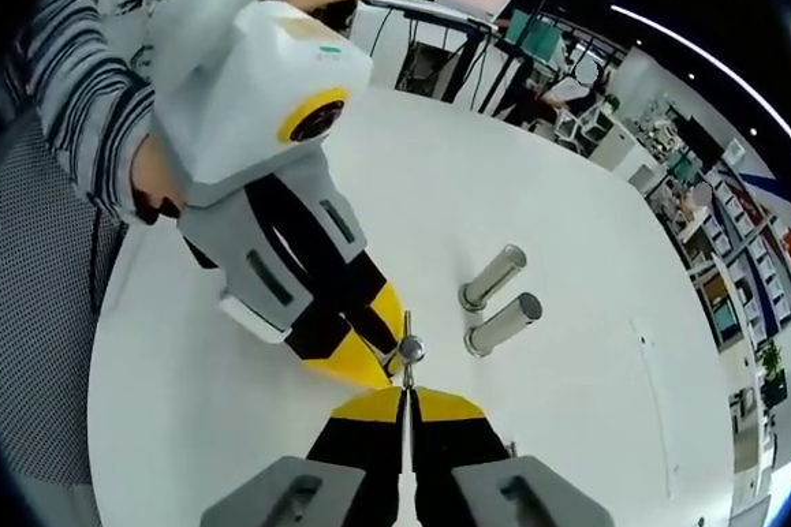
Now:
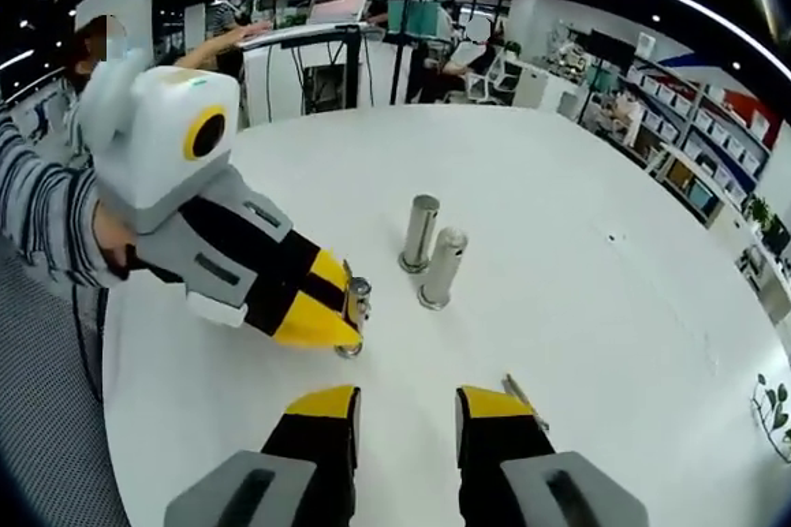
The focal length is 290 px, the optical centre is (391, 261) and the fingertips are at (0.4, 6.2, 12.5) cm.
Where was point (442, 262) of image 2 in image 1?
[507, 321]
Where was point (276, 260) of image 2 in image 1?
[337, 281]
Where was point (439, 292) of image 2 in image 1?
[487, 344]
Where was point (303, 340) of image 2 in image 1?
[335, 370]
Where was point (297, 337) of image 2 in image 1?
[329, 367]
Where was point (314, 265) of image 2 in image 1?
[375, 300]
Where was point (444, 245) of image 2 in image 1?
[519, 310]
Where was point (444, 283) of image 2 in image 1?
[497, 338]
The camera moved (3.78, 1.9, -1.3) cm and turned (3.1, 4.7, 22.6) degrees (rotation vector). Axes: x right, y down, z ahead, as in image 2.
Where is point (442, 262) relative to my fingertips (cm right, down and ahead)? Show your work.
In image 1: (507, 321)
Lens distortion: too large to triangulate
Estimated depth ≈ 19.0 cm
Right of the camera = (x - centre x) · depth / focal length = (442 - 391) · 19.0 / 290 = 3.3 cm
Down from the camera = (y - centre y) · depth / focal length = (262 - 261) · 19.0 / 290 = 0.1 cm
Offset = (right, down, depth) - fingertips = (3.3, 0.1, 19.0) - (0.4, 6.2, 12.5) = (2.9, -6.1, 6.5) cm
Would the fingertips close on that exact spot? no
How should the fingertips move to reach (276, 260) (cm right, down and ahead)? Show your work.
In image 1: (337, 281)
Lens distortion: too large to triangulate
Estimated depth ≈ 15.5 cm
Right of the camera ≈ -6.5 cm
Down from the camera ≈ -0.1 cm
Offset = (right, down, depth) - fingertips = (-6.5, -0.1, 15.5) - (0.4, 6.2, 12.5) = (-6.9, -6.3, 3.0) cm
Would the fingertips close on that exact spot? no
